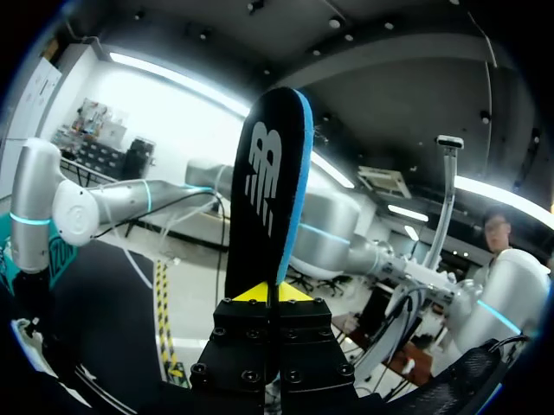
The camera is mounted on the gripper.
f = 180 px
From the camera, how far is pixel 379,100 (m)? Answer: 2.078 meters
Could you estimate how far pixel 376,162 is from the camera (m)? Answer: 3.802 meters
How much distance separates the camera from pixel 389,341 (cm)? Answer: 44.9 centimeters
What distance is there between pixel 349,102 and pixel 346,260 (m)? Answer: 3.046 meters
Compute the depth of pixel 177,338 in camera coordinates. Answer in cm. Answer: 105.8 centimeters
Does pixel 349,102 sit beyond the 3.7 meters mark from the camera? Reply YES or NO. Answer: NO
